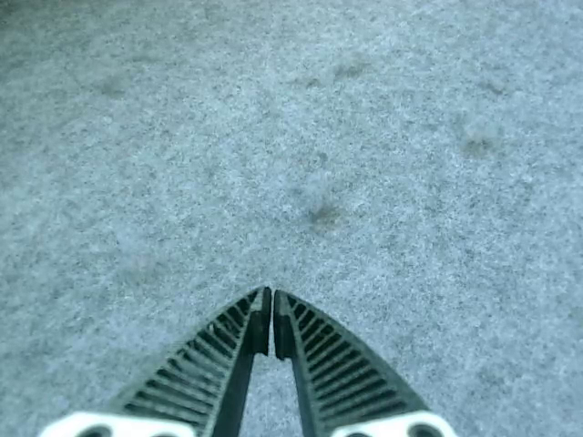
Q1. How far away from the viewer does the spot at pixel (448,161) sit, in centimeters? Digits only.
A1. 22.6

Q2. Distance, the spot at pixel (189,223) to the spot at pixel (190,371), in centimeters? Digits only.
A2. 12.6

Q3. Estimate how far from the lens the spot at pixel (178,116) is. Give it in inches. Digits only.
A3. 9.7

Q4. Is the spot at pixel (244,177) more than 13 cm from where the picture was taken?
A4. Yes

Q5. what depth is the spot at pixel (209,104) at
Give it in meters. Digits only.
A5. 0.252

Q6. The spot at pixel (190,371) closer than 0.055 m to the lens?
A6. No

